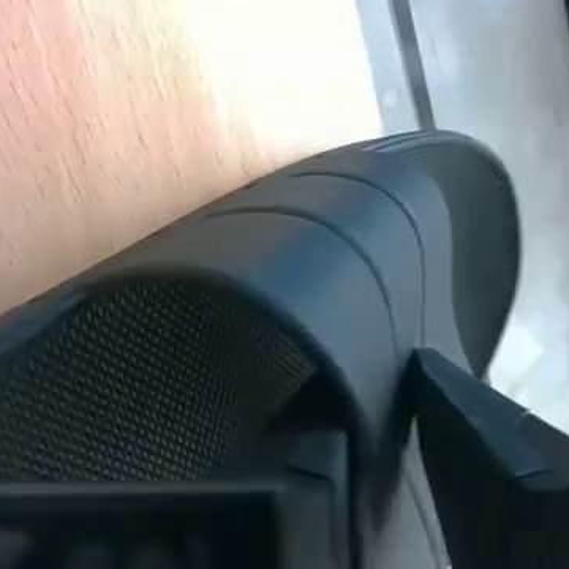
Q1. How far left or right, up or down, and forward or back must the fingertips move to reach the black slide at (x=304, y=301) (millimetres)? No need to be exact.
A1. 18 mm left, 22 mm up, 13 mm back

